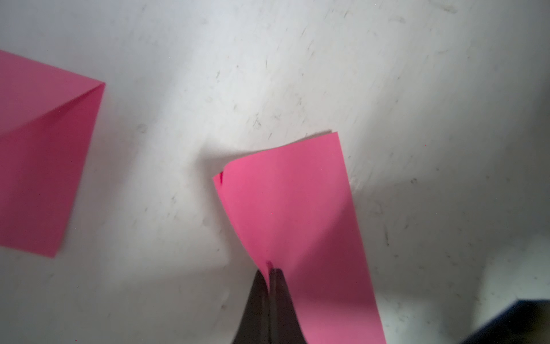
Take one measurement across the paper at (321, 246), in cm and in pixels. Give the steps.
Physical size ≈ 5.3 cm
Endpoints: (255, 262), (360, 237)
Size in pixels = sqrt((360 - 255)^2 + (262 - 237)^2) = 108 px
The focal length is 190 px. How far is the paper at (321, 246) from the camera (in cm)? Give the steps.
Depth = focal length * physical size / size in pixels = 190 * 5.3 / 108 = 9.3 cm
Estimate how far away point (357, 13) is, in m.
0.091
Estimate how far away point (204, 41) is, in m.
0.083
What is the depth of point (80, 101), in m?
0.076
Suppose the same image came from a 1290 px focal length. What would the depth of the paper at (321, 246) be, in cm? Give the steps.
Depth = focal length * physical size / size in pixels = 1290 * 5.3 / 108 = 63.3 cm
